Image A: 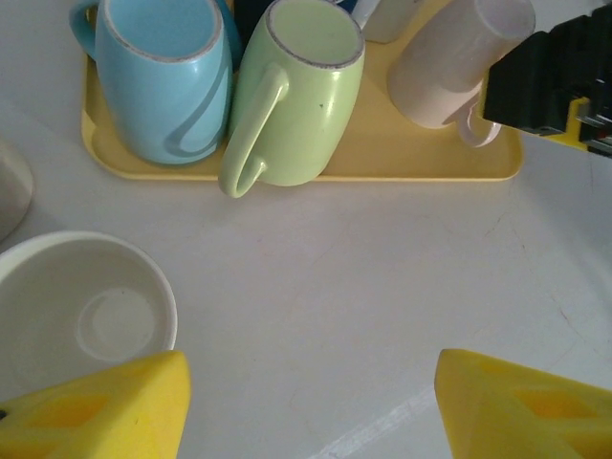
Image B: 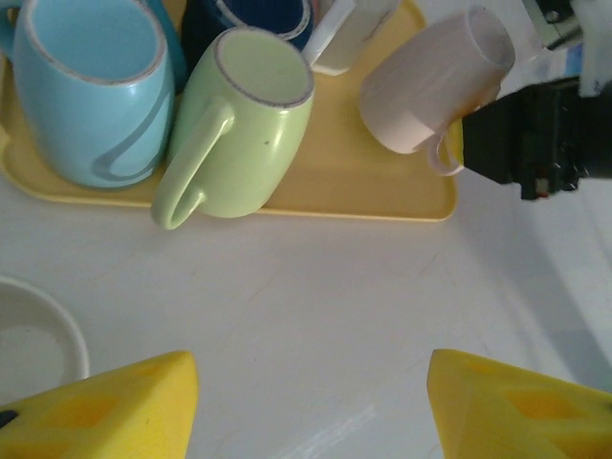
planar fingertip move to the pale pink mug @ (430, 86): 3.4 inches to the right, 1.9 inches up
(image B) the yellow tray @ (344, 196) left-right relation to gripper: right
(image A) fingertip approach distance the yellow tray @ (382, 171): 9.7 inches
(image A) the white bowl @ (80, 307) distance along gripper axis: 4.9 inches
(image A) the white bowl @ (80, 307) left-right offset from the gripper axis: 5.8 inches to the left
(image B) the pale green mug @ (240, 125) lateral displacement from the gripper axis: 1.5 inches to the left
